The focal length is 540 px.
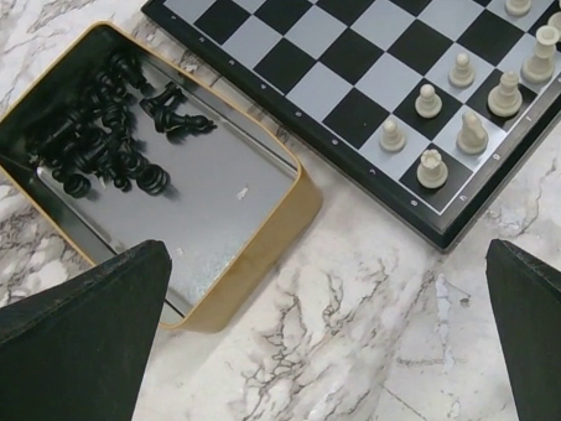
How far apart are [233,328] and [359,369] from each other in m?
0.080

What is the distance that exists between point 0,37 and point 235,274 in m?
0.309

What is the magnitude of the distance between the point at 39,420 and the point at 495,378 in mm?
250

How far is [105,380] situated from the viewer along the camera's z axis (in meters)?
0.117

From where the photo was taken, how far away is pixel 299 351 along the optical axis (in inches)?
12.47

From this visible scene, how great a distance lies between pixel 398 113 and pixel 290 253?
109 millimetres

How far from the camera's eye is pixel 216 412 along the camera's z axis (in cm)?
32.1

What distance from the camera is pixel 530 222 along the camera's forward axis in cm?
29.8

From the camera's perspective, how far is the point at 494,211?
306 mm

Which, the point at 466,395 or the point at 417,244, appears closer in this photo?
the point at 466,395

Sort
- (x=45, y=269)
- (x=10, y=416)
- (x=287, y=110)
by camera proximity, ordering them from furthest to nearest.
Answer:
(x=45, y=269)
(x=287, y=110)
(x=10, y=416)

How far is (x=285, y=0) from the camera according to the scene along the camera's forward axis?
371 millimetres

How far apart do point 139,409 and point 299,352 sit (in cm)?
10.1

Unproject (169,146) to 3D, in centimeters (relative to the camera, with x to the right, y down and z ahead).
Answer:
(-7.5, -4.4, 38.1)

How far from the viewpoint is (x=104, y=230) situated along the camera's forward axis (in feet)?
1.230

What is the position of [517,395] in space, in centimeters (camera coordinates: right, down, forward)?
(5.5, 4.3, 12.0)

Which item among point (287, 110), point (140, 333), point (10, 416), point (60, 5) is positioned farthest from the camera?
point (60, 5)

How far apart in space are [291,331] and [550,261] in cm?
15.5

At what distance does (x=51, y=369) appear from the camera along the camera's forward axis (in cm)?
9.7

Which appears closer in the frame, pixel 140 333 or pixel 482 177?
pixel 140 333

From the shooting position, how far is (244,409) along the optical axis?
317 mm

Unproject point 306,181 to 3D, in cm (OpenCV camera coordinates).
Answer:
(1.6, -1.7, 30.2)

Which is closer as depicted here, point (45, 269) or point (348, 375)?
point (348, 375)
